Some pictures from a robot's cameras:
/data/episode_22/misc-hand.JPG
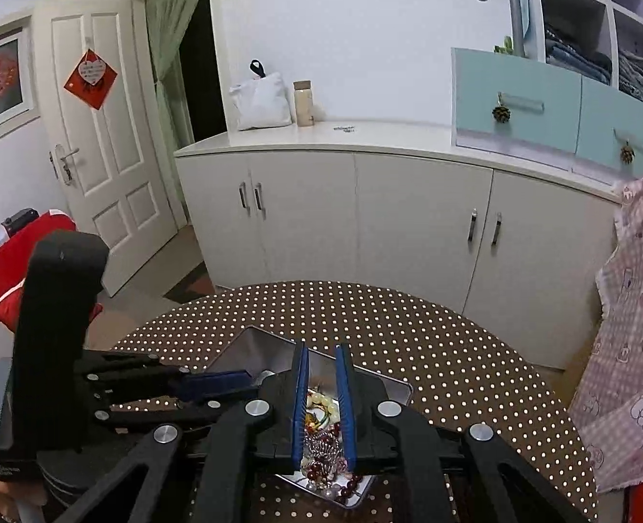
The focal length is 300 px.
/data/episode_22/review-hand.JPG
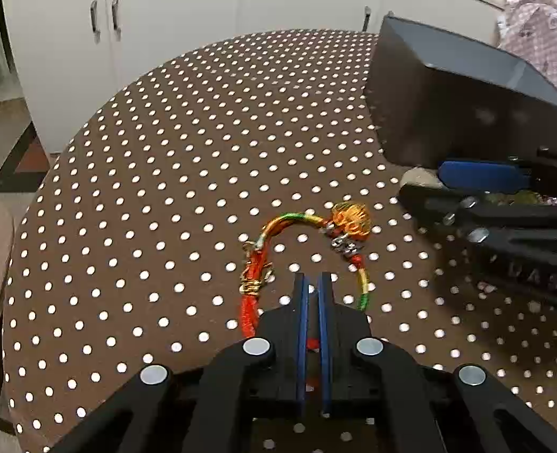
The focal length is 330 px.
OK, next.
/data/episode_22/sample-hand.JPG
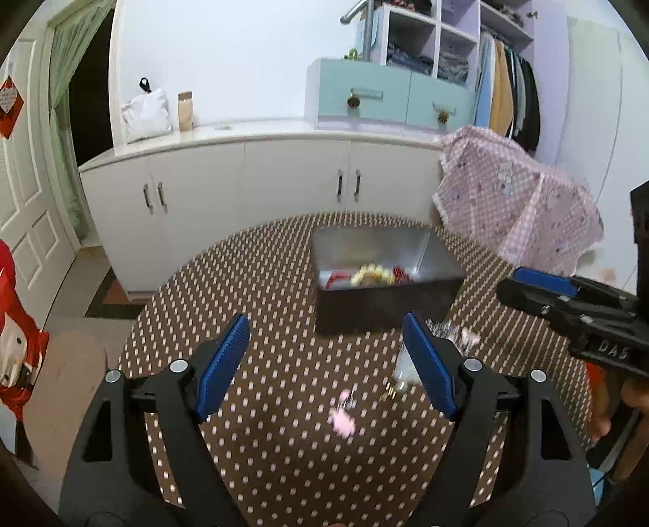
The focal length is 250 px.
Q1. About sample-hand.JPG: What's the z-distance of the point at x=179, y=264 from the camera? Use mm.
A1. approx. 963 mm

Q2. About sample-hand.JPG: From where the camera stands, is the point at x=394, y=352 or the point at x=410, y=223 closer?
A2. the point at x=394, y=352

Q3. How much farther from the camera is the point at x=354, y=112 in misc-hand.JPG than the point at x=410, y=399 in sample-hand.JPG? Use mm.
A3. 942 mm

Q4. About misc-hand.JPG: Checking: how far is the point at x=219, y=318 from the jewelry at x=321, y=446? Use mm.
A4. approx. 206 mm

